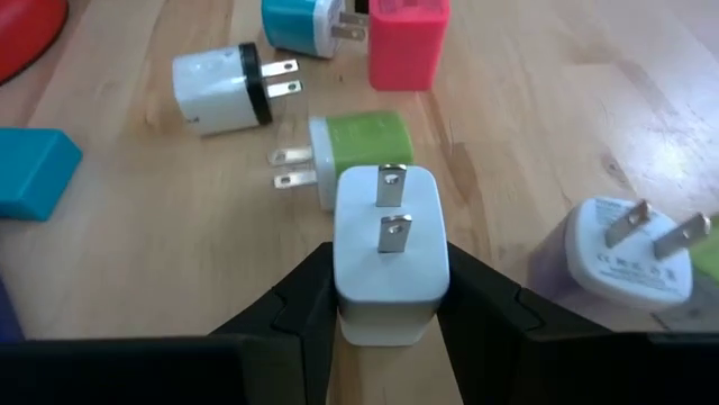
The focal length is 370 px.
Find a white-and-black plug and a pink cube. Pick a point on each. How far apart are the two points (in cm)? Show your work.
White-and-black plug: at (221, 88), depth ~ 14.4 cm
Pink cube: at (410, 45), depth ~ 15.9 cm
Offset in the image plane ~ 8.0 cm
Depth offset = 15.9 - 14.4 = 1.5 cm
Straight-line distance = sqrt(offset in the image plane**2 + depth offset**2) = sqrt(8.0**2 + 1.5**2) = 8.1 cm
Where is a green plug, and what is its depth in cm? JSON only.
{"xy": [360, 143], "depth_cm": 12.5}
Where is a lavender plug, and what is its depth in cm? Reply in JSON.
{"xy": [624, 253], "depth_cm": 9.8}
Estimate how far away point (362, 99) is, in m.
0.18
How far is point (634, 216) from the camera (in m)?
0.09
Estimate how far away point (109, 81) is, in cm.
18.4
